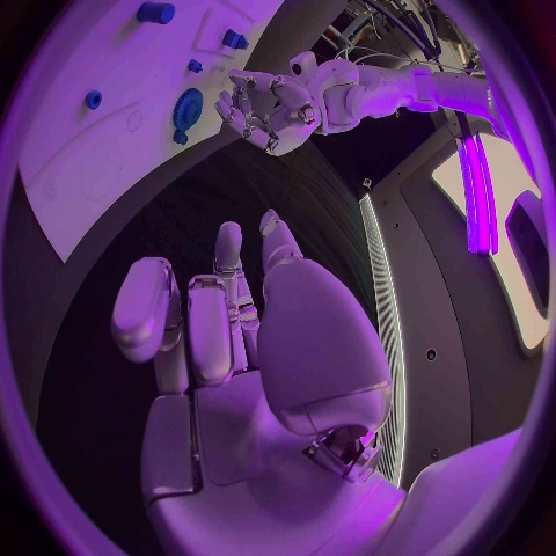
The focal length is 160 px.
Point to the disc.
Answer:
[185, 112]

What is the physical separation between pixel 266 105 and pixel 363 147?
94.77 inches

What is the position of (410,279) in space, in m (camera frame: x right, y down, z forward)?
(1.435, 0.017, 1.241)

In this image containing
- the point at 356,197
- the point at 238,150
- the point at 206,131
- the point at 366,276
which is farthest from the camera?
the point at 356,197

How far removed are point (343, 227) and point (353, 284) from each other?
0.580 m

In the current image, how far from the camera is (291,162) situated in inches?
56.48

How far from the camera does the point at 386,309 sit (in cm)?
140.9

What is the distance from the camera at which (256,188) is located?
1.011 m

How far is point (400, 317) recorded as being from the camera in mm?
1220

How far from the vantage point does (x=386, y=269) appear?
159.3 cm

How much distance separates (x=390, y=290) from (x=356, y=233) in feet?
2.451

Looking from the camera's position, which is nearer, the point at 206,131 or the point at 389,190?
the point at 206,131

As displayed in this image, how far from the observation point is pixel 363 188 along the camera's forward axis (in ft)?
7.884

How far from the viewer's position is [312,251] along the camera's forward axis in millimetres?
1144

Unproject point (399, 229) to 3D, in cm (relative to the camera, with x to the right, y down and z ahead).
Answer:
(161.5, -49.2, 156.5)

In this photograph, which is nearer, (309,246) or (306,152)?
(309,246)

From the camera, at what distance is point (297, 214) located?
1.179 m

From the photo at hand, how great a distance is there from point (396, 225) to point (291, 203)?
5.111 ft
